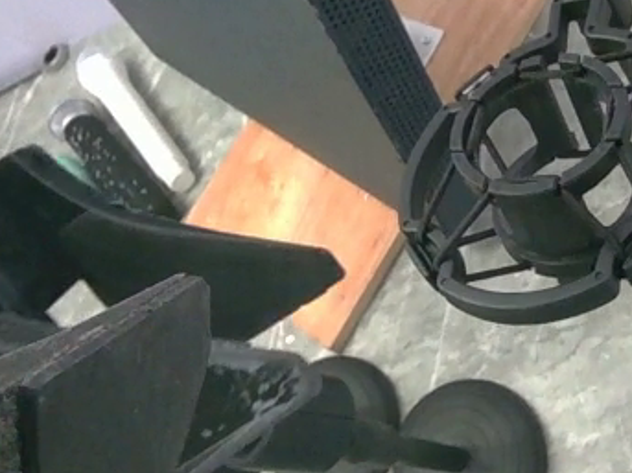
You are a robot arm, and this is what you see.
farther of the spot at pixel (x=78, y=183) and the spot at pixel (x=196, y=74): the spot at pixel (x=196, y=74)
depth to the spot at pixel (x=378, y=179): 57.6 centimetres
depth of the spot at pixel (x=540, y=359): 53.1 centimetres
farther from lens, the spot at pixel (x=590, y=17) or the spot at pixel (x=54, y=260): the spot at pixel (x=54, y=260)
